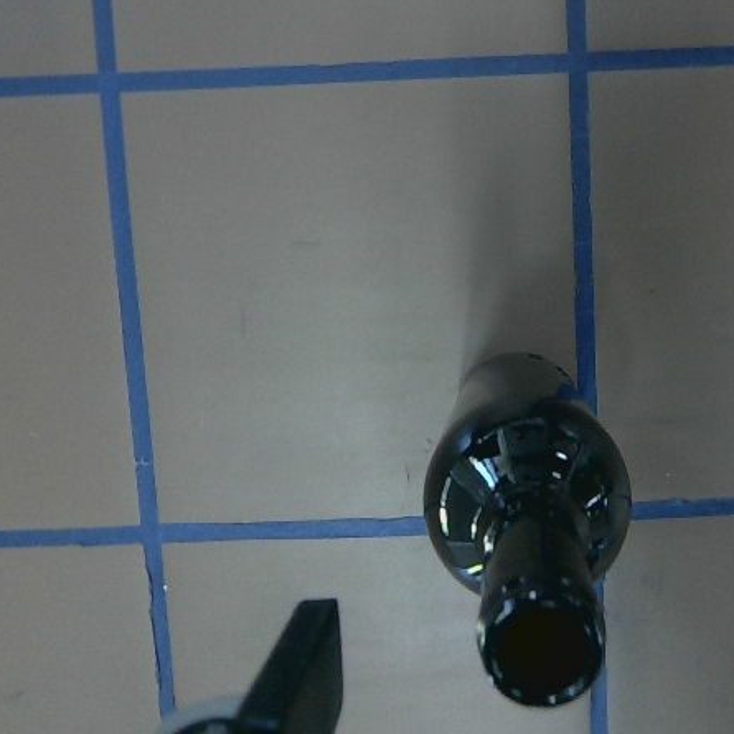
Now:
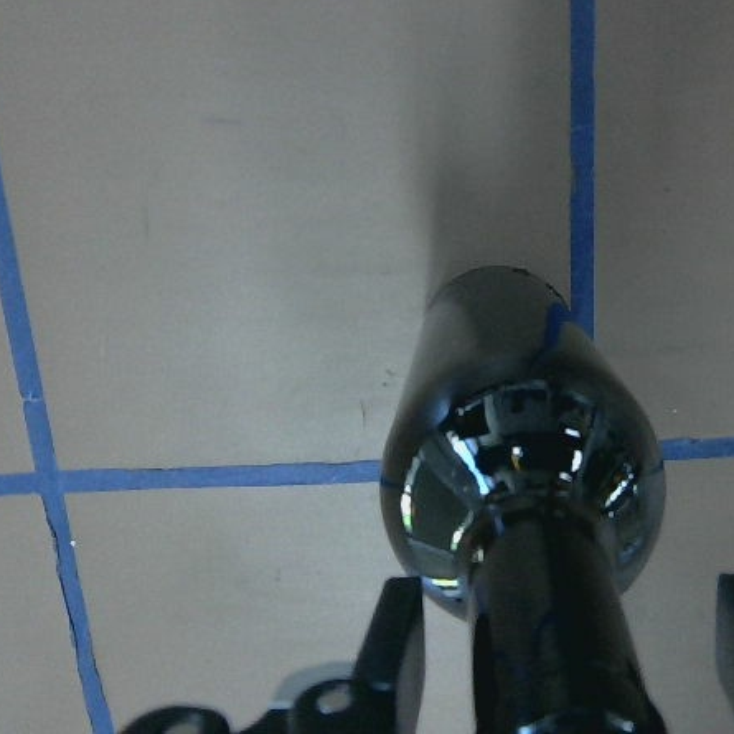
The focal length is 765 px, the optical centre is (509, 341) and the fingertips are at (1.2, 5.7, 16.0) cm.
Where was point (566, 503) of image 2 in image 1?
[556, 494]
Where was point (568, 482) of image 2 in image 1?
[557, 479]
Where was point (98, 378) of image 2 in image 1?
[196, 446]
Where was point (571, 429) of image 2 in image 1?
[561, 453]
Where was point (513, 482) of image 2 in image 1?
[513, 476]
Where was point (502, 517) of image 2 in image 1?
[504, 499]
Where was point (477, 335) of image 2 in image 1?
[494, 390]
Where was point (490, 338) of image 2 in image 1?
[504, 391]
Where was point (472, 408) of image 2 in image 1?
[488, 437]
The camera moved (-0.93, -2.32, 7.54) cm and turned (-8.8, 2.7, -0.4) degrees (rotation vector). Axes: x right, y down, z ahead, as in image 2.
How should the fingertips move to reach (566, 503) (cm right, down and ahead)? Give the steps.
Match in image 1: (556, 494)
Lens distortion: small
With the camera's turn undone = (556, 494) rotated by (8.8, -2.7, 0.4) degrees = (519, 375)
Parallax in y = 375 − 503 = -128 px
Pixels from centre = 375 − 341 = 34 px
Depth = (focal length × move down − pixels from centre × move ahead) / parallax = (765 × (-2.32) − 34 × 7.54) / (-128) = (-1774.8 − 256.36) / (-128) = -2031.16 / (-128) = 15.9 cm
Right of the camera = (x − centre x) × depth / focal length = (566 − 509) × 15.9 / 765 = 1.2 cm
Down from the camera = (y − centre y) × depth / focal length = (503 − 341) × 15.9 / 765 = 3.4 cm
From the fingertips = (right, down, depth) − fingertips = (1.2, 3.4, 15.9) − (1.2, 5.7, 16.0) = (0.0, -2.3, -0.1) cm
If I closed now, would that point be between the fingertips? no
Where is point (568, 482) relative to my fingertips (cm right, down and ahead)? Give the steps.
Match in image 1: (557, 479)
Lens distortion: small
With the camera's turn undone = (557, 479) rotated by (8.8, -2.7, 0.4) degrees = (520, 360)
Parallax in y = 360 − 482 = -122 px
Pixels from centre = 360 − 341 = 19 px
Depth = (focal length × move down − pixels from centre × move ahead) / parallax = (765 × (-2.32) − 19 × 7.54) / (-122) = (-1774.8 − 143.26) / (-122) = -1918.06 / (-122) = 15.7 cm
Right of the camera = (x − centre x) × depth / focal length = (568 − 509) × 15.7 / 765 = 1.2 cm
Down from the camera = (y − centre y) × depth / focal length = (482 − 341) × 15.7 / 765 = 2.9 cm
From the fingertips = (right, down, depth) − fingertips = (1.2, 2.9, 15.7) − (1.2, 5.7, 16.0) = (0.0, -2.8, -0.3) cm
If I closed now, would that point be between the fingertips? no
